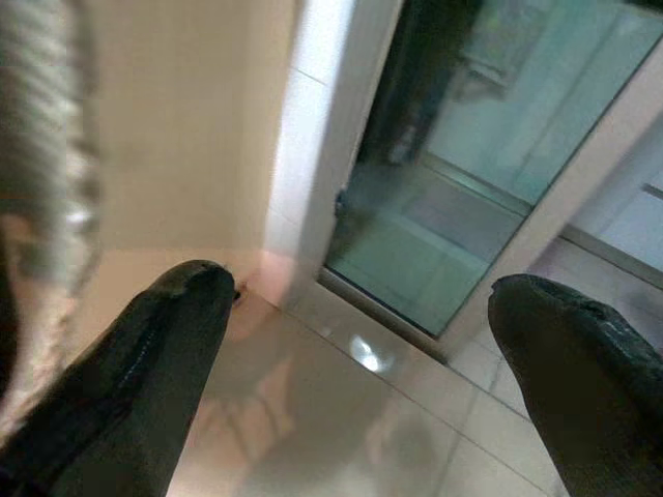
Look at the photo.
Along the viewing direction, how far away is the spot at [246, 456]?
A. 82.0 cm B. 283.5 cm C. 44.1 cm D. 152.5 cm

A. 82.0 cm

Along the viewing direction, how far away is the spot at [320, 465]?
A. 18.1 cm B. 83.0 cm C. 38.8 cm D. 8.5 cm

B. 83.0 cm

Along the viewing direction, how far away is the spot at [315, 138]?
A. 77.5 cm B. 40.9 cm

A. 77.5 cm

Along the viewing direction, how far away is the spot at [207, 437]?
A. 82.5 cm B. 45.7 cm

A. 82.5 cm

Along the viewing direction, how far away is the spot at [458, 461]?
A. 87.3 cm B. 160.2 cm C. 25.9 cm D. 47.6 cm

A. 87.3 cm

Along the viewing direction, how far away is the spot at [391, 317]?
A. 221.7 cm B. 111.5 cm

B. 111.5 cm

